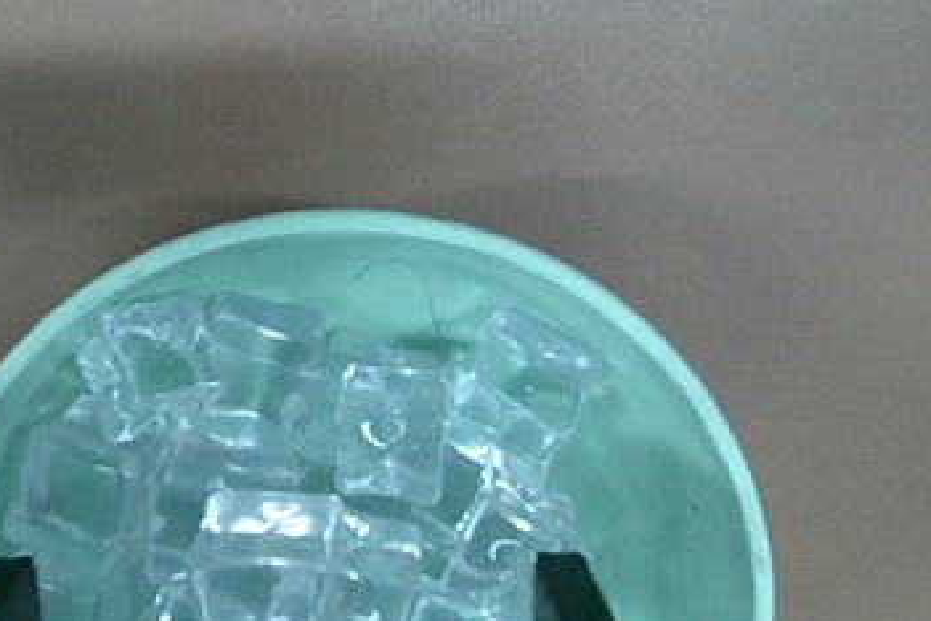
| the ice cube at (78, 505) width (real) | 25 millimetres |
